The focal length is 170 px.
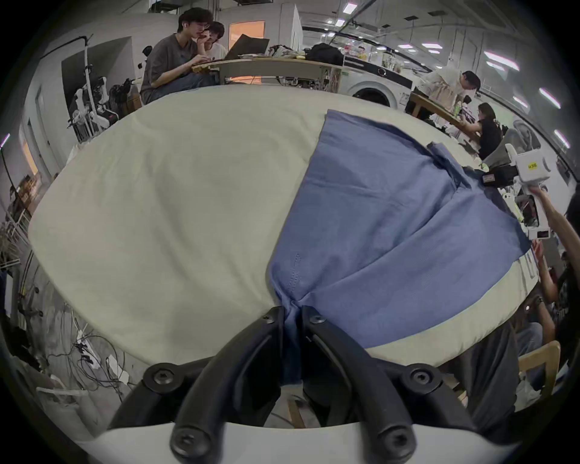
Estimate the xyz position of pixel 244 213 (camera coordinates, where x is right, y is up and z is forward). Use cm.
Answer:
(-4.0, 1.7, 14.6)

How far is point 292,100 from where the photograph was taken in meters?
0.397

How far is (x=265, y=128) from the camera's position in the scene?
0.795 feet

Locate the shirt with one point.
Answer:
(376, 219)

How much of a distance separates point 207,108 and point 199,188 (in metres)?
0.327

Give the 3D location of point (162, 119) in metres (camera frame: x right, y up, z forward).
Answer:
(-0.320, 0.283, 0.287)

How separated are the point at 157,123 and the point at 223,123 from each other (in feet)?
0.688

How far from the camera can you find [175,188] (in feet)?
0.507

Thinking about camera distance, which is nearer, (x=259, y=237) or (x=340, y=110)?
(x=259, y=237)

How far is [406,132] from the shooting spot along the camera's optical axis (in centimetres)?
38.2

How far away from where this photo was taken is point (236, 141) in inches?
8.27

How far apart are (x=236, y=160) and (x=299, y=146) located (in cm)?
8.7

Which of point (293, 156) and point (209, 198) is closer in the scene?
point (209, 198)

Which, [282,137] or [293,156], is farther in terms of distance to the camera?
[282,137]

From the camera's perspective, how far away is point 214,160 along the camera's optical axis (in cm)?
18.1

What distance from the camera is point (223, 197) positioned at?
0.153 m

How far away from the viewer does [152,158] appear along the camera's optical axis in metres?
0.183

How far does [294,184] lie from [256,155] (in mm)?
66
